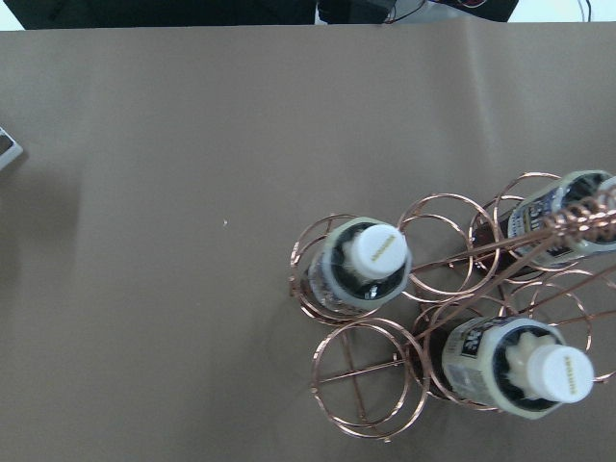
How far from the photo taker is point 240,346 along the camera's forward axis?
453mm

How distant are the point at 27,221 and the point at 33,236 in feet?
0.060

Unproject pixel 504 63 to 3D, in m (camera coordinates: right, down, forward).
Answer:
(0.247, -0.215, 0.563)

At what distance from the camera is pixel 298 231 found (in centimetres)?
49.0

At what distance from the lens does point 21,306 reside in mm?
454

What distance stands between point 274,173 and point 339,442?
0.288 meters

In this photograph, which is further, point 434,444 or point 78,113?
point 78,113

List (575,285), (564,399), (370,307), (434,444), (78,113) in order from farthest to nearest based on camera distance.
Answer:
(78,113)
(575,285)
(434,444)
(370,307)
(564,399)

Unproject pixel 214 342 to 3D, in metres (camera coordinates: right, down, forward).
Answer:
(-0.095, 0.110, 0.453)

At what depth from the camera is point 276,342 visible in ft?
1.494

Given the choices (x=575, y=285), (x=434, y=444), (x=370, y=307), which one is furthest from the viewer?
(x=575, y=285)

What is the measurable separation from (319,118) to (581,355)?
36.5cm

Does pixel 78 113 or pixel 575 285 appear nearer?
pixel 575 285

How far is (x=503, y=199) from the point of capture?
0.507 meters

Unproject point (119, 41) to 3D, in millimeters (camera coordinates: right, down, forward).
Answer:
(-231, -235, 548)

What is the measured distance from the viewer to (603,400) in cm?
45.4

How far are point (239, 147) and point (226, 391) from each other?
26.4 cm

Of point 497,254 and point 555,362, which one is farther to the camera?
point 497,254

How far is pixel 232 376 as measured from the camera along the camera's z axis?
0.444 m

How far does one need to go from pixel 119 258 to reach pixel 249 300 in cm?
14.5

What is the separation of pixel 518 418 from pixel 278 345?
0.820 ft

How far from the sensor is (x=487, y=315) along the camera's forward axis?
1.550ft

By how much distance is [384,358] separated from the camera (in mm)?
455
